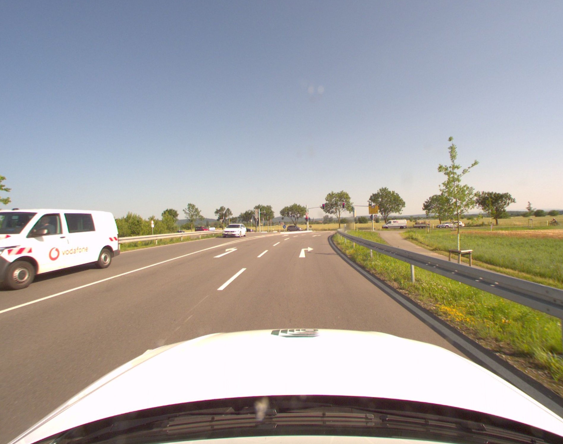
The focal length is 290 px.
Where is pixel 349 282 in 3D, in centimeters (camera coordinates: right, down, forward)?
(166, 146, 695)

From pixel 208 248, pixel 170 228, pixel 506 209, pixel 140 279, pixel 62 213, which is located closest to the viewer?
pixel 140 279

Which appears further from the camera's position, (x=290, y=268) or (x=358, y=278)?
(x=290, y=268)

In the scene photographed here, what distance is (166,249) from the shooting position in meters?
17.1

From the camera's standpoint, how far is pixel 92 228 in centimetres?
934

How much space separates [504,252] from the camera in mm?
22366

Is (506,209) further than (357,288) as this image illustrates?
Yes

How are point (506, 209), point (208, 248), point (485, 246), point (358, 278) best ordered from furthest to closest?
point (506, 209) → point (485, 246) → point (208, 248) → point (358, 278)

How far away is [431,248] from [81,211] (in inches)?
1195

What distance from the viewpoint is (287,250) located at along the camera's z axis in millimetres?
15105

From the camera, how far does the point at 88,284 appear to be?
739 cm

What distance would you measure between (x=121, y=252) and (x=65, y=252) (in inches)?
107

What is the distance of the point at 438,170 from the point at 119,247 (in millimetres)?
12870

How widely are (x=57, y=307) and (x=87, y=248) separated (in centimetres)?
416

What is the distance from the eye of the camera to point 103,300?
19.0 feet

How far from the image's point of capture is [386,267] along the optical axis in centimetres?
825

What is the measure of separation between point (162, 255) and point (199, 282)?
7.52m

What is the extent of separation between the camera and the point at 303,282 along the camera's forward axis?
7186mm

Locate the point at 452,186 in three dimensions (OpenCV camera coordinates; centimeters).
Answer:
(676, -140, 1116)

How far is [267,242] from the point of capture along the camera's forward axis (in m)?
21.6

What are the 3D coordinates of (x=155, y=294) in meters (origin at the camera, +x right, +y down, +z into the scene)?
(-2.64, 1.51, 6.19)

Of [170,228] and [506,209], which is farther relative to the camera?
[506,209]

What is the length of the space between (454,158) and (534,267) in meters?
11.3
